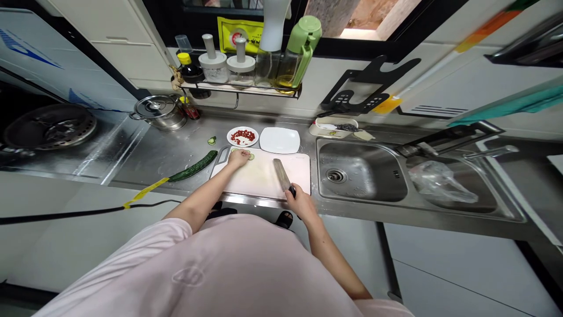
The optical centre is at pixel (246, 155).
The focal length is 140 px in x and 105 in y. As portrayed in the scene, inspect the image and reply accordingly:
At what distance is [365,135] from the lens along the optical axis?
67.4 cm

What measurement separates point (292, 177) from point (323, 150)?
0.38m

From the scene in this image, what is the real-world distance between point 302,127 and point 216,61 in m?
0.50

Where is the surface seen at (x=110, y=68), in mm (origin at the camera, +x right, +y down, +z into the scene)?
(-484, -408, 495)

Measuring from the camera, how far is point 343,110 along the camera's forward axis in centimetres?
51.4

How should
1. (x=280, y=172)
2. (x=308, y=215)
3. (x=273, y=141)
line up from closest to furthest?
(x=308, y=215) → (x=280, y=172) → (x=273, y=141)

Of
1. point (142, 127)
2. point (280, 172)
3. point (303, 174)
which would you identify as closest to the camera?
point (280, 172)

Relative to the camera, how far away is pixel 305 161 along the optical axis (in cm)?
59.6

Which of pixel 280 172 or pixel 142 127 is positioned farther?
pixel 142 127

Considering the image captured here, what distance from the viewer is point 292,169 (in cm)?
58.0

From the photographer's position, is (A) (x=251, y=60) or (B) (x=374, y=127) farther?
(B) (x=374, y=127)

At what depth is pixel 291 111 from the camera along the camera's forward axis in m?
0.66

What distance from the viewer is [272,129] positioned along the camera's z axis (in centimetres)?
64.3

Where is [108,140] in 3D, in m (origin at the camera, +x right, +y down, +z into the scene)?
(-0.658, -0.094, 0.661)

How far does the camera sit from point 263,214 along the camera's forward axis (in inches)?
48.52

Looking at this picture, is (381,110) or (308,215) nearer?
(308,215)

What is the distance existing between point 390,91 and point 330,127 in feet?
0.73

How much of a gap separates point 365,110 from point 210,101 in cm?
62.5

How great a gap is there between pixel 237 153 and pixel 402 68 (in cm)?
56.7

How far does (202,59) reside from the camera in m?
0.38

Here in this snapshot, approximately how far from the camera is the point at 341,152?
32.71 inches

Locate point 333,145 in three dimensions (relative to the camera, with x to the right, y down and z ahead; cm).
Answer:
(54.8, -9.0, 89.1)

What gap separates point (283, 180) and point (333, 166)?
49.0cm
